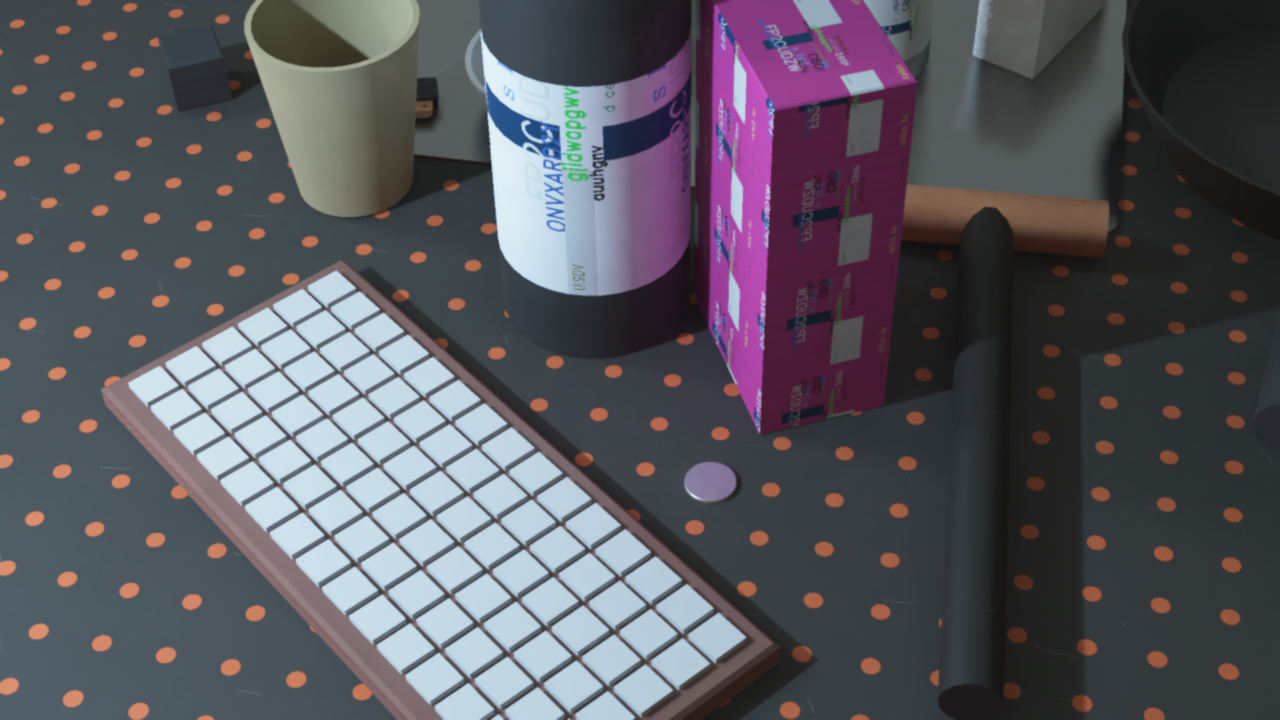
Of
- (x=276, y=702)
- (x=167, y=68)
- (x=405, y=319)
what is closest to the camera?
(x=276, y=702)

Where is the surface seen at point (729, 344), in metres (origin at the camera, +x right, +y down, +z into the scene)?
(0.040, -0.007, 0.892)

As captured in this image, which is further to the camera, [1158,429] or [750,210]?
[1158,429]

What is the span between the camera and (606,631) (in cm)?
78.0

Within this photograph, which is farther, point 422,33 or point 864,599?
point 422,33

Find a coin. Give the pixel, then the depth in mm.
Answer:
(710,482), 854 mm

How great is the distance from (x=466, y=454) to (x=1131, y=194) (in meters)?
0.367

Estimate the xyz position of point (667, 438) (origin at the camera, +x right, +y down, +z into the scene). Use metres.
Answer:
(0.012, 0.035, 0.875)

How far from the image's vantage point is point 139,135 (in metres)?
1.031

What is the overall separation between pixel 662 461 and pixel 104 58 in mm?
422

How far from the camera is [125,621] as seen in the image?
808 millimetres

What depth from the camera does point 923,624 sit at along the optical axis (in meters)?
0.802

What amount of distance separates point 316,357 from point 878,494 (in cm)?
25.6

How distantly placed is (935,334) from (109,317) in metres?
0.386

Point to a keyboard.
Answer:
(430, 521)

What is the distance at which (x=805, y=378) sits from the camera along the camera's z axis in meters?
0.859

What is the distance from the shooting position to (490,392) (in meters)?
0.877

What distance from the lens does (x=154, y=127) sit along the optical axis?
1035 millimetres

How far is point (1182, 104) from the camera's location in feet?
3.382
